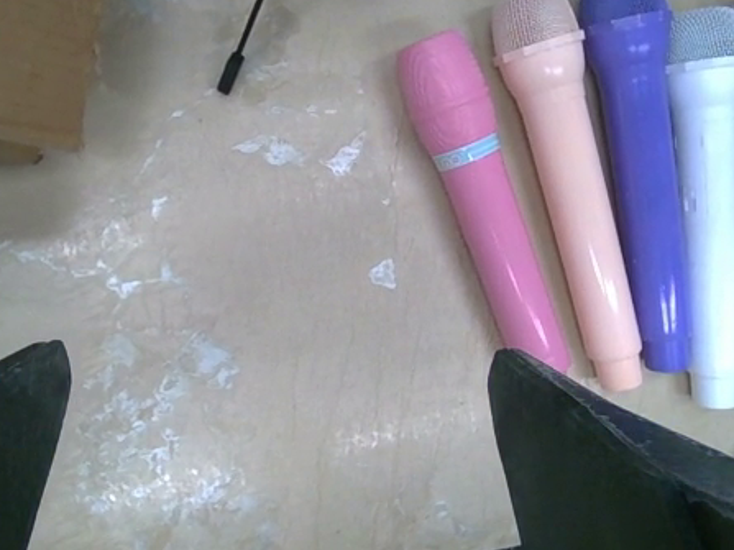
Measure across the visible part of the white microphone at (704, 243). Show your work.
Physical span ≈ 23.3 cm
Endpoints: (701, 406), (709, 7)
Apparent span = √((709 - 701)² + (406 - 7)²) = 399 px
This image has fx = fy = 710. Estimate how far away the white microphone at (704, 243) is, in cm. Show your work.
Distance = focal length × physical span / apparent span = 710 × 23.3 / 399 = 41.5 cm
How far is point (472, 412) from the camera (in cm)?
42.4
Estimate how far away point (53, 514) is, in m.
0.39
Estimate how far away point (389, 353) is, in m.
0.42
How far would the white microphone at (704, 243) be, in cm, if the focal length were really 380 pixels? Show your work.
Distance = focal length × physical span / apparent span = 380 × 23.3 / 399 = 22.2 cm
